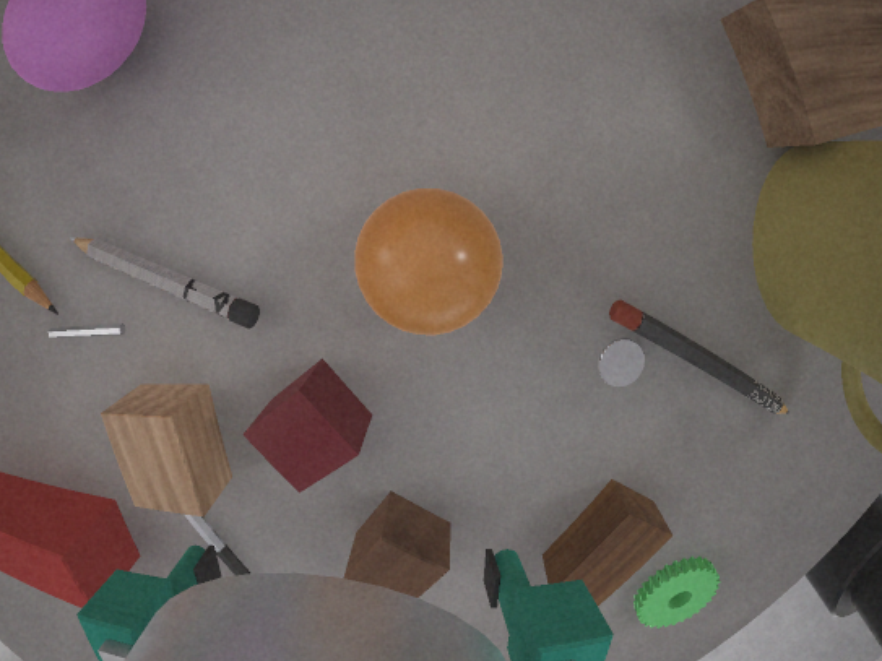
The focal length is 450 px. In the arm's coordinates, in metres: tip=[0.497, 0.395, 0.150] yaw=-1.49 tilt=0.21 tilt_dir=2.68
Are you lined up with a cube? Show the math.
Cube: pixel (400, 548)
Going straight down, the gripper lands at: (371, 480)
Error right in the picture ≈ 0.015 m
Error up in the picture ≈ -0.009 m
Picture right, in the arm's axes = (cos(yaw), sin(yaw)) = (cos(-1.49), sin(-1.49)) = (0.081, -0.997)
Picture up, in the arm's axes = (-sin(yaw), cos(yaw)) = (0.997, 0.081)
Move = error right × picture right + error up × picture up = 0.015 × (0.081, -0.997) + (-0.009) × (0.997, 0.081) = (-0.008, -0.016) m
Target = tip + move = (0.497, 0.395) + (-0.008, -0.016) = (0.489, 0.379) m
Distance to move = √((-0.008)² + (-0.016)²) = 0.018 m
Lined up (within 0.02 m)? 0.018 < 0.02, so yes
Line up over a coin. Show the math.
Coin: pixel (621, 362)
Going straight down, the gripper lands at: (371, 480)
Error right in the picture ≈ 0.095 m
Error up in the picture ≈ 0.055 m
Picture right, in the arm's axes = (cos(yaw), sin(yaw)) = (cos(-1.49), sin(-1.49)) = (0.081, -0.997)
Picture up, in the arm's axes = (-sin(yaw), cos(yaw)) = (0.997, 0.081)
Move = error right × picture right + error up × picture up = 0.095 × (0.081, -0.997) + 0.055 × (0.997, 0.081) = (0.063, -0.090) m
Target = tip + move = (0.497, 0.395) + (0.063, -0.090) = (0.560, 0.305) m
Distance to move = √(0.063² + (-0.090)²) = 0.110 m
Already lined up (within 0.02 m)? 0.110 ≥ 0.02, so no
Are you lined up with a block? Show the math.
Block: pixel (311, 427)
Going straight down, the gripper lands at: (371, 480)
Error right in the picture ≈ -0.013 m
Error up in the picture ≈ 0.040 m
Picture right, in the arm's axes = (cos(yaw), sin(yaw)) = (cos(-1.49), sin(-1.49)) = (0.081, -0.997)
Picture up, in the arm's axes = (-sin(yaw), cos(yaw)) = (0.997, 0.081)
Move = error right × picture right + error up × picture up = -0.013 × (0.081, -0.997) + 0.040 × (0.997, 0.081) = (0.039, 0.016) m
Target = tip + move = (0.497, 0.395) + (0.039, 0.016) = (0.536, 0.411) m
Distance to move = √(0.039² + 0.016²) = 0.042 m
Lined up (within 0.02 m)? 0.042 ≥ 0.02, so no
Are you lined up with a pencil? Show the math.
Pencil: pixel (171, 281)
Going straight down, the gripper lands at: (371, 480)
Error right in the picture ≈ -0.071 m
Error up in the picture ≈ 0.086 m
Picture right, in the arm's axes = (cos(yaw), sin(yaw)) = (cos(-1.49), sin(-1.49)) = (0.081, -0.997)
Picture up, in the arm's axes = (-sin(yaw), cos(yaw)) = (0.997, 0.081)
Move = error right × picture right + error up × picture up = -0.071 × (0.081, -0.997) + 0.086 × (0.997, 0.081) = (0.080, 0.078) m
Target = tip + move = (0.497, 0.395) + (0.080, 0.078) = (0.577, 0.473) m
Distance to move = √(0.080² + 0.078²) = 0.112 m
Lined up (within 0.02 m)? 0.112 ≥ 0.02, so no
